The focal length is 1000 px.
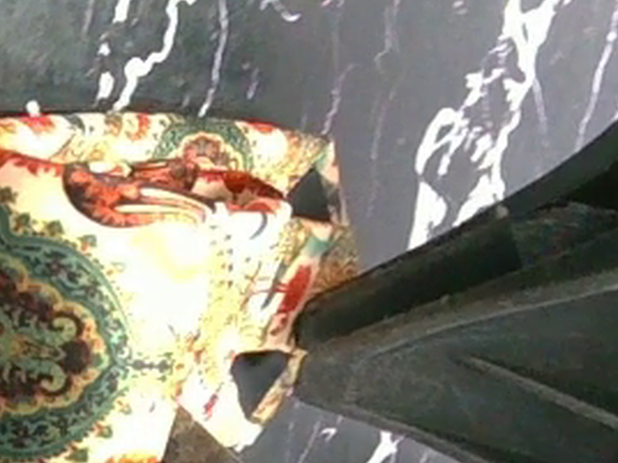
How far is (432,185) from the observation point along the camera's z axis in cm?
30.2

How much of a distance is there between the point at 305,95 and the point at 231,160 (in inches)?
2.46

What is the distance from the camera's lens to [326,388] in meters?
0.231

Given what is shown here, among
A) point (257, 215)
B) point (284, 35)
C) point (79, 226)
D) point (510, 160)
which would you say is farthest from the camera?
point (510, 160)

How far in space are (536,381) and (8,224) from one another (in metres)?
0.147

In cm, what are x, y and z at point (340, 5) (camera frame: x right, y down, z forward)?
(0.6, -5.2, 24.1)

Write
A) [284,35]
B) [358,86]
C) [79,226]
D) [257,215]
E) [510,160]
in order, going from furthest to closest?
[510,160]
[358,86]
[284,35]
[257,215]
[79,226]

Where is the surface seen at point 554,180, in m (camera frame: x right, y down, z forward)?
(0.054, -0.011, 0.251)

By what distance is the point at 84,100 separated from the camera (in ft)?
0.601

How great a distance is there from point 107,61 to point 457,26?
0.129 metres

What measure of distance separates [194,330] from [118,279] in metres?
0.015

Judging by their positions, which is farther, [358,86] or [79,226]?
[358,86]

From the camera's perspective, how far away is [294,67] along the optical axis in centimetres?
23.3

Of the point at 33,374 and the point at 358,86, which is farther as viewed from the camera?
the point at 358,86

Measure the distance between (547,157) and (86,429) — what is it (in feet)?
0.911

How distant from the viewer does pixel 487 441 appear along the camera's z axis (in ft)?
0.757

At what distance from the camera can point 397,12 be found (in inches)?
10.30

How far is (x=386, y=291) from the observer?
0.247 meters

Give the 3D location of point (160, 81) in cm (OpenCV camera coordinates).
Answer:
(-2.9, -3.0, 19.8)

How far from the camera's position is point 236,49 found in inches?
8.46

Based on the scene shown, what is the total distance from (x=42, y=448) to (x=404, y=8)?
18.5 centimetres

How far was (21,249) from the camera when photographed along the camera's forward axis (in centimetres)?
10.0

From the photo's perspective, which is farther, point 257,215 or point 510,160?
point 510,160
